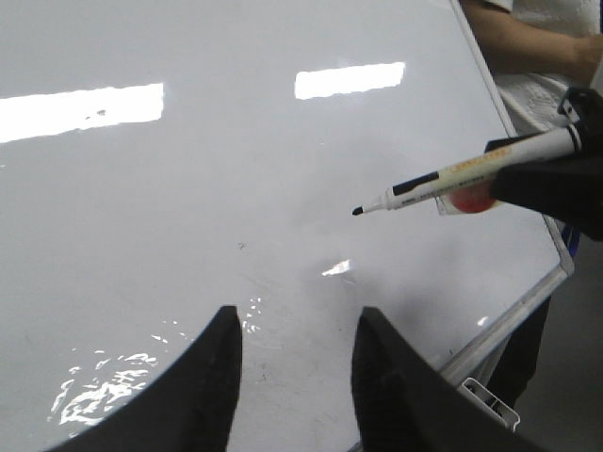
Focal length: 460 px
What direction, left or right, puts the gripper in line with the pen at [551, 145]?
Right.
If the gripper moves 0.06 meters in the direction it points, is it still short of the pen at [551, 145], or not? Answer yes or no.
Yes
